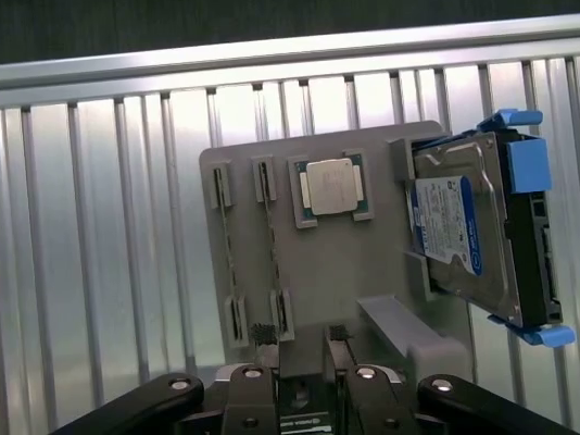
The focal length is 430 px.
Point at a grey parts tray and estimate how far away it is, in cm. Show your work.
Position in the image: (336, 260)
Edges: (321, 135), (344, 321)
Span in the image = √((344 − 321)² + (321 − 135)²) = 187 px
Actual span ≈ 15.6 cm
Distance = focal length × actual span / span in the image = 430 × 15.6 / 187 = 35.9 cm
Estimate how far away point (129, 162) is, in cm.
36.5
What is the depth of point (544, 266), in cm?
21.5
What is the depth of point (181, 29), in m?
1.200
